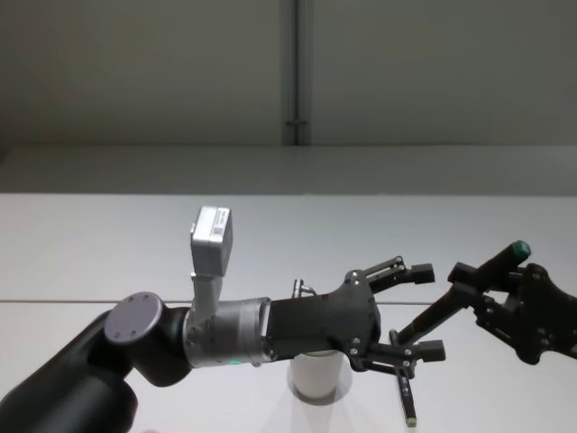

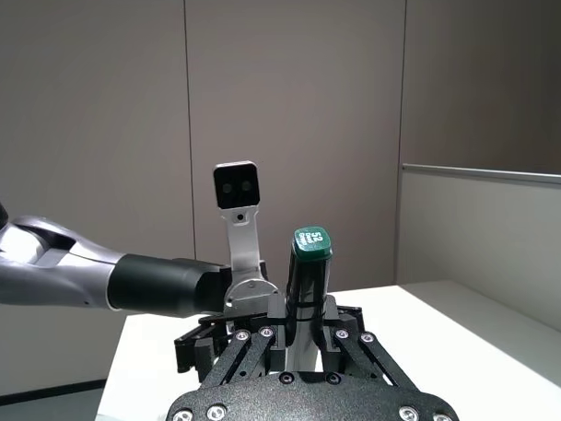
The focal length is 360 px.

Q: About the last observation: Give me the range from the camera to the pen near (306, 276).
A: Approx. 0.16 m.
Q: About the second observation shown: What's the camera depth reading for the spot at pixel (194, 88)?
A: Approx. 1.54 m.
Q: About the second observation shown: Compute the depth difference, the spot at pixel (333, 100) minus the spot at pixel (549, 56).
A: Approx. -0.32 m.
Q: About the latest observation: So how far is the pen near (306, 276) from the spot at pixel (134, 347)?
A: Approx. 0.75 m.
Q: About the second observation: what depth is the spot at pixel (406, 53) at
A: Approx. 1.78 m.
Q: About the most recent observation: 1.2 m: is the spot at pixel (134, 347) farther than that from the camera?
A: No.
